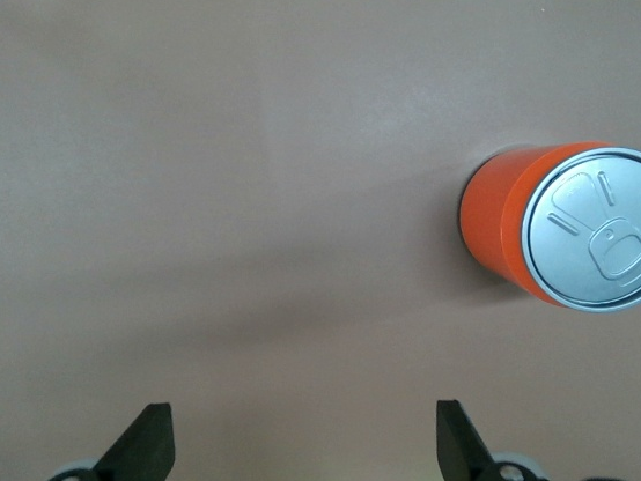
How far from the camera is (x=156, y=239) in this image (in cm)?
66.1

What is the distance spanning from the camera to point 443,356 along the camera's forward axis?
67.1cm

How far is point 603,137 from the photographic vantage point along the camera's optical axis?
61.1 centimetres

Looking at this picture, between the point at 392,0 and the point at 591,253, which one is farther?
the point at 392,0

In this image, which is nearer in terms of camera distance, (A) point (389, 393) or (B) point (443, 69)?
(B) point (443, 69)

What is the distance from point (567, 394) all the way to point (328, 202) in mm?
472

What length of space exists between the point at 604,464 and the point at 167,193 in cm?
79.3

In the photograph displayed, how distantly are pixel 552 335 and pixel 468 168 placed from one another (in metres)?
0.286

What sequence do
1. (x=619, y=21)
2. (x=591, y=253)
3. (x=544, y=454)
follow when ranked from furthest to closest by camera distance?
(x=544, y=454), (x=619, y=21), (x=591, y=253)

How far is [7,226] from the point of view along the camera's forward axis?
66.7 centimetres

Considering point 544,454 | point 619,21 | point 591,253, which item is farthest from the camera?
point 544,454

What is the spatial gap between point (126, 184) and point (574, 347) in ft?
2.315

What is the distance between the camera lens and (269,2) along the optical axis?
23.74 inches

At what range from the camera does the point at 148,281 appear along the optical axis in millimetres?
672

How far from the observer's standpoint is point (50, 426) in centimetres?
71.7

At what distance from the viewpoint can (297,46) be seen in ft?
2.003

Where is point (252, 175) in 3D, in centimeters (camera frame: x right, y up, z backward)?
(-9.6, 9.3, -64.1)

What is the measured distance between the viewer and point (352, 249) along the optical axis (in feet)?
2.138

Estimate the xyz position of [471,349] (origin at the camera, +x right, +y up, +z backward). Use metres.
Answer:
(0.229, -0.166, -0.668)

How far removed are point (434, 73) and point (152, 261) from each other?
484mm

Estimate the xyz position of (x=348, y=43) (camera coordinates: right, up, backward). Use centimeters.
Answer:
(3.9, 26.8, -60.7)

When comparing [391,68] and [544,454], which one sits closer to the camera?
[391,68]

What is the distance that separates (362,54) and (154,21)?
11.27 inches
